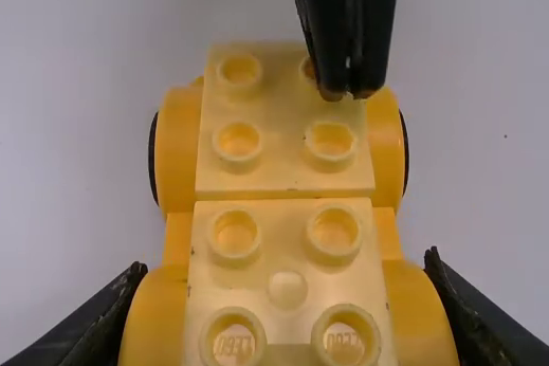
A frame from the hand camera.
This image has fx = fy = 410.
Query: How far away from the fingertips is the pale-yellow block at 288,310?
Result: 30 mm
